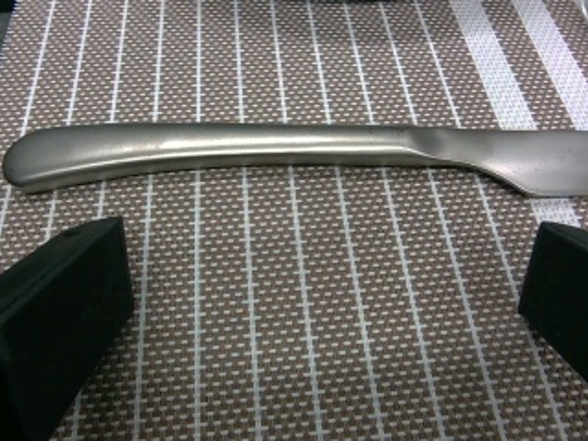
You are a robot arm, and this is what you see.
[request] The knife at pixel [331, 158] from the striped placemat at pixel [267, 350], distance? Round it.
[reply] 5 cm.
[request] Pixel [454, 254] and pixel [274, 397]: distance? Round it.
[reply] 6 cm.
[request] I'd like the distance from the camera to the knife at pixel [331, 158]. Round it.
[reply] 11 cm.
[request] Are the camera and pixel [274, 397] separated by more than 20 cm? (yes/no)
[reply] No.
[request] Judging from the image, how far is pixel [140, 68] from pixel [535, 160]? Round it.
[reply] 12 cm.
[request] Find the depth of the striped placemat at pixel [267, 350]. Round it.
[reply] 9 cm.
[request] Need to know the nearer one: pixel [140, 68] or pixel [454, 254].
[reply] Pixel [454, 254].
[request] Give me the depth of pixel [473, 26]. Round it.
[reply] 14 cm.
